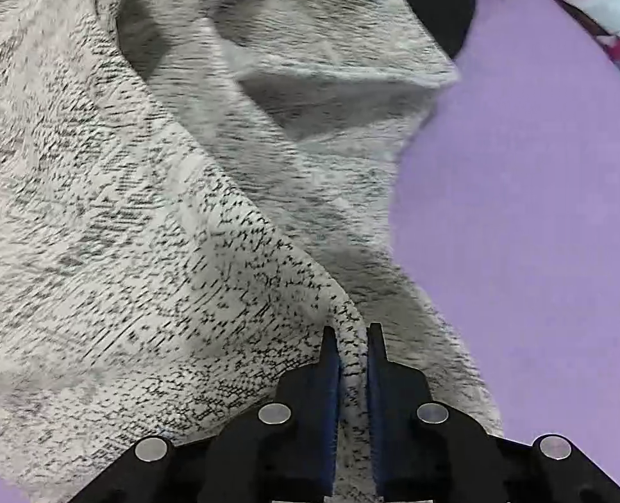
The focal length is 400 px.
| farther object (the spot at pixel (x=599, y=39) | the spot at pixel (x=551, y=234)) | The spot at pixel (x=599, y=39). |
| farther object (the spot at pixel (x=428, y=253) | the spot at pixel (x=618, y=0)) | The spot at pixel (x=618, y=0). |
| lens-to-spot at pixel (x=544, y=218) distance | 33.6 cm. |
